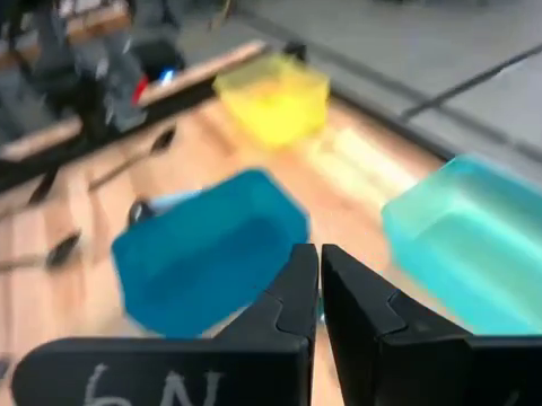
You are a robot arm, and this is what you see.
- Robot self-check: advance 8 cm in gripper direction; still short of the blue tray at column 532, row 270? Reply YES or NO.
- YES
